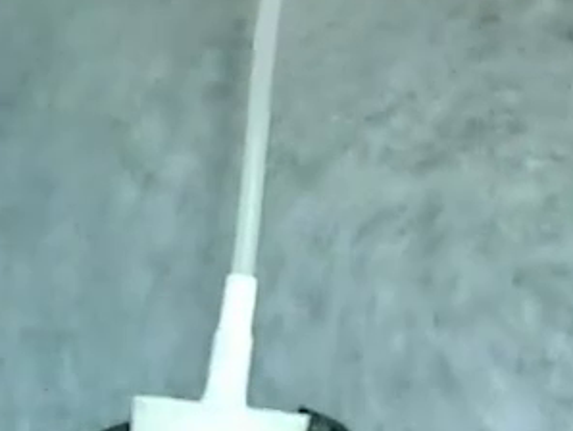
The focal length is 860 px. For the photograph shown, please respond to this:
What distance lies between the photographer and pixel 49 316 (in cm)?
9.9

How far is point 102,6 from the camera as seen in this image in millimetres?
107

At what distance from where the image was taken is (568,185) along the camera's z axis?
0.10 metres

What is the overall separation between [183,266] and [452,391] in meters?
0.03

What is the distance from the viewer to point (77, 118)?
10.4 cm

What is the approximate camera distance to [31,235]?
0.10m

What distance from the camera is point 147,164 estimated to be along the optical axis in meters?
0.10

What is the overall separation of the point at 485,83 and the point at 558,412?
3.9 cm

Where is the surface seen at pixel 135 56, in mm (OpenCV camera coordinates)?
(-18, -19, 106)

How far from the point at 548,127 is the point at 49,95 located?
59 mm

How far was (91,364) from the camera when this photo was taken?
9.8 centimetres

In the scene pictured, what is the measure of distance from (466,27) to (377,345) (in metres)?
0.04

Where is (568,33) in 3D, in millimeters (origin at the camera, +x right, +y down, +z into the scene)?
(33, -21, 107)

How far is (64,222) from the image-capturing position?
0.10 metres

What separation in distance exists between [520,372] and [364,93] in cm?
3.7

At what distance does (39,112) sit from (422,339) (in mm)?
53

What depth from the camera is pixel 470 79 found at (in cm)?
10.6

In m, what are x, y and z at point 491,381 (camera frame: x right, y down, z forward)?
(0.023, 0.019, 0.099)
